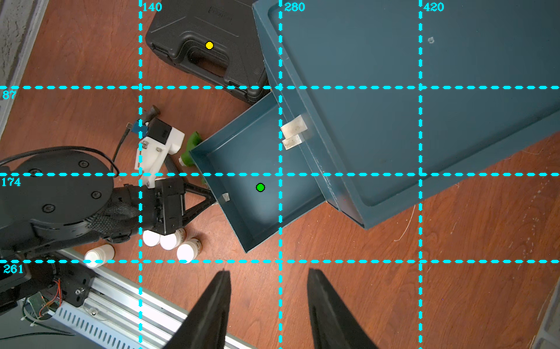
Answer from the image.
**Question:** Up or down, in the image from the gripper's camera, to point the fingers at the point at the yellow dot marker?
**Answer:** up

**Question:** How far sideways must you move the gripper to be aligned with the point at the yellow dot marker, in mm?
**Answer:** left: 108 millimeters

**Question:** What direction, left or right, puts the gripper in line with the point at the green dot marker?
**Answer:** left

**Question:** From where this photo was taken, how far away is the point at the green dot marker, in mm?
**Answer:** about 373 millimeters

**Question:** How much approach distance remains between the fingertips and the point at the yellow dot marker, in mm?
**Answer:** about 313 millimeters

